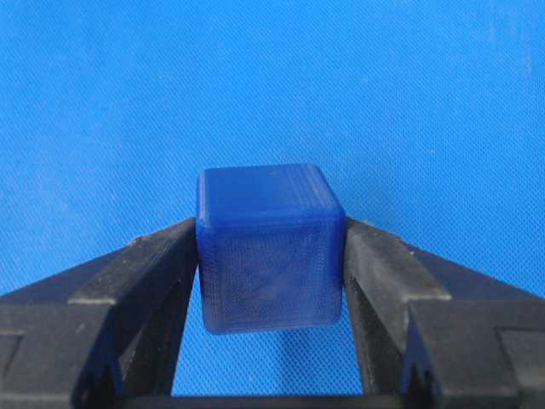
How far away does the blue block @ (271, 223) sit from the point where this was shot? About 5.3 in
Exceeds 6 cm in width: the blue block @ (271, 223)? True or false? False
